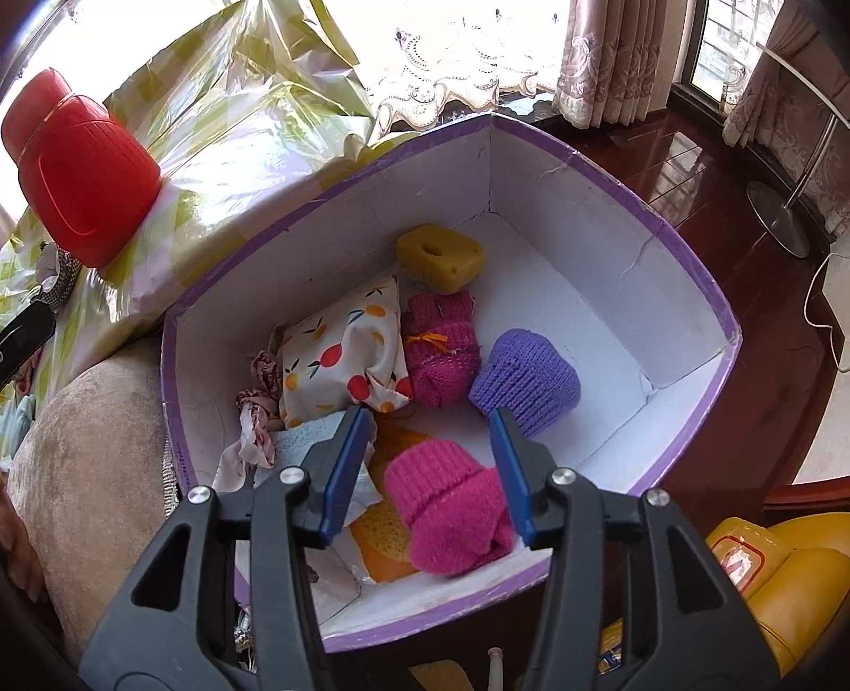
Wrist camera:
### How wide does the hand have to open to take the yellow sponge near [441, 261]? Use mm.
~72 mm

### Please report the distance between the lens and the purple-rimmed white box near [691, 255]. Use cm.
~14.4 cm

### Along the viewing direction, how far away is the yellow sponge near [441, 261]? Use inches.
~9.8 in

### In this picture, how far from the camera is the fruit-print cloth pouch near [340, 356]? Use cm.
~20.1 cm

